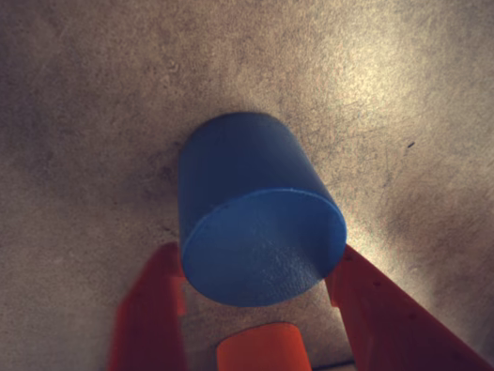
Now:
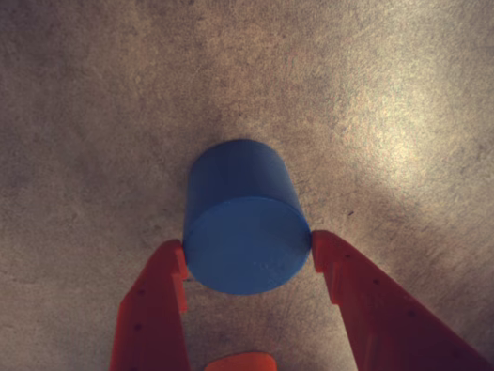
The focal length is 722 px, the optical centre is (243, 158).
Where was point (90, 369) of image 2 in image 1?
[77, 358]
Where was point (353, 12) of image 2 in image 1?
out of view
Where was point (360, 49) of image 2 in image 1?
out of view
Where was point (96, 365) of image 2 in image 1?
[84, 353]
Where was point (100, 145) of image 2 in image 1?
[86, 37]
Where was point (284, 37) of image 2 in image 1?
out of view
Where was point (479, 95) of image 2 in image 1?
out of view
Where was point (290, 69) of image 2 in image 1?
out of view
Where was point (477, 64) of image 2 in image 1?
out of view
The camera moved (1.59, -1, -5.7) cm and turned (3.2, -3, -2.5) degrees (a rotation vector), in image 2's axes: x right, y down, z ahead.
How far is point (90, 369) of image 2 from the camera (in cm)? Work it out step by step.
Same point in image 1: (77, 358)
Lens distortion: small
Without the rotation = (77, 358) rotated by (-3.2, 3, 2.5) degrees = (104, 393)
Disparity in y = 393 - 369 = 24 px
Pixels from centre = 393 - 158 = 235 px
Depth = (focal length * move down - pixels from centre * move ahead) / disparity = (722 * (-1) - 235 * (-5.7)) / 24 = (-722 - (-1339.5)) / 24 = 617.5 / 24 = 25.7 cm
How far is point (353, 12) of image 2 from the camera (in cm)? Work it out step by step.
Same point in image 1: out of view, so can't triangulate
Depth by eye ~ 15.6 cm
